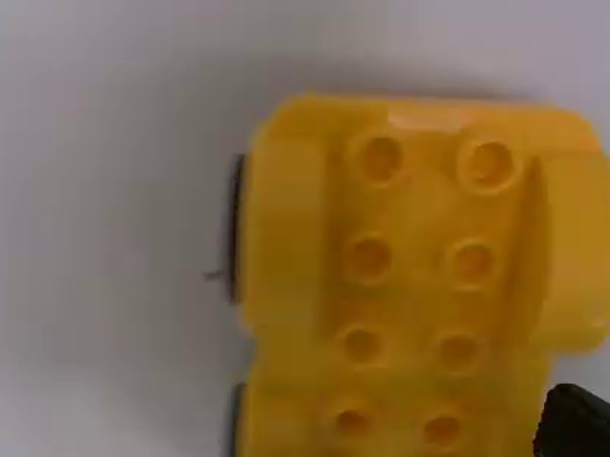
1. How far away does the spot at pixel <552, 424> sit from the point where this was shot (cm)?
9.6 cm
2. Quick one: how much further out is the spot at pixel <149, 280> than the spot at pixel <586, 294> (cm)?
3.2 cm
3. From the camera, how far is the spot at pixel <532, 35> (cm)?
10.2 cm
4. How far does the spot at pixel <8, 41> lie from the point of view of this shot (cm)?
10.1 cm
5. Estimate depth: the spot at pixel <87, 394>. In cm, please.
12.9 cm
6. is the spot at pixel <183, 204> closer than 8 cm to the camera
No
